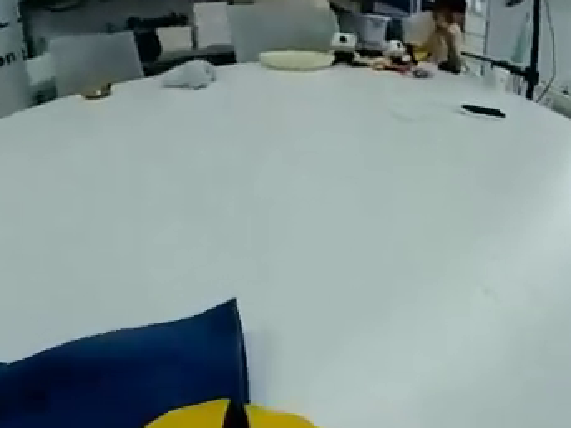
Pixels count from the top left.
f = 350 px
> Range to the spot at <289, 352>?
Approx. 18.4 centimeters.
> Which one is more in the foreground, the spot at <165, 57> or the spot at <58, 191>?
The spot at <58, 191>.
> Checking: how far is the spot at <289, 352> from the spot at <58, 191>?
Approx. 31.4 centimeters.
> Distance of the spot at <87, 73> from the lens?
Approx. 143.8 centimeters.
